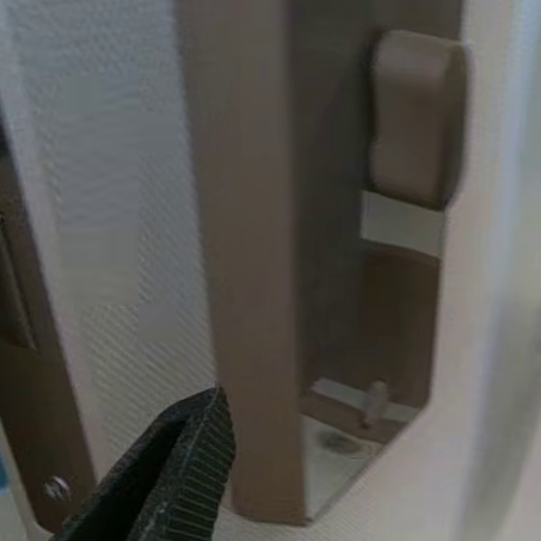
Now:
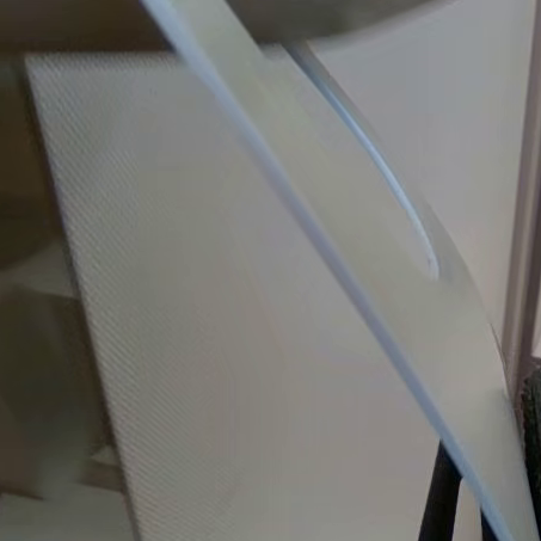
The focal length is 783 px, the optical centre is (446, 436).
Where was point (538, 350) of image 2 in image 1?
out of view
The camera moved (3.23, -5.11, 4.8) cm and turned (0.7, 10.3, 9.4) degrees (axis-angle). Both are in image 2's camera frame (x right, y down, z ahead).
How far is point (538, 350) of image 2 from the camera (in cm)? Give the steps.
Match in image 1: out of view, so can't triangulate
Depth ~ 115.6 cm
